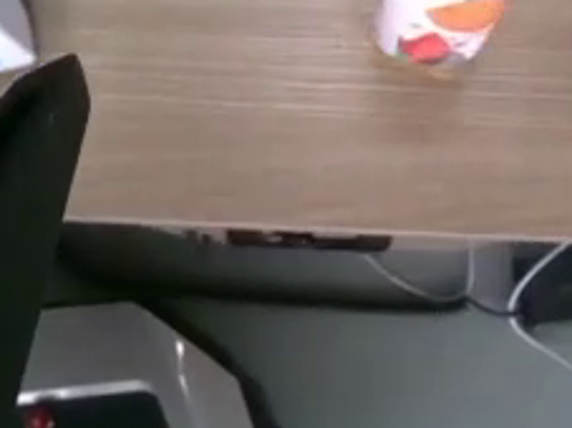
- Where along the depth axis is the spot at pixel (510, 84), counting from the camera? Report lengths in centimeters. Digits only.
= 43.5
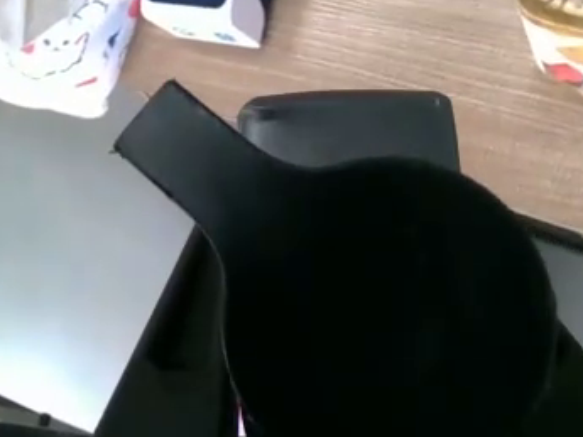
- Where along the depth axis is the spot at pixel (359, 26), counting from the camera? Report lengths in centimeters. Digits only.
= 43.3
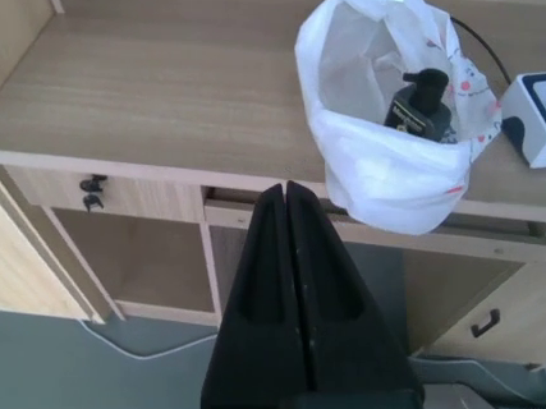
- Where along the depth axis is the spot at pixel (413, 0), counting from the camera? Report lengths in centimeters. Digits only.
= 56.2
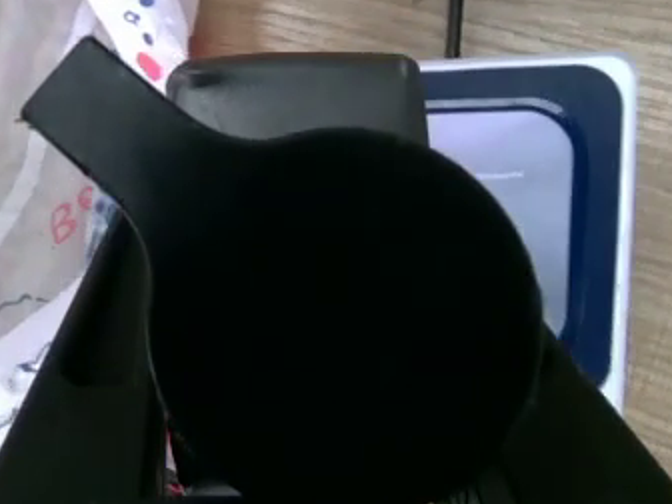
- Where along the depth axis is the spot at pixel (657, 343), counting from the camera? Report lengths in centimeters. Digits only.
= 23.8
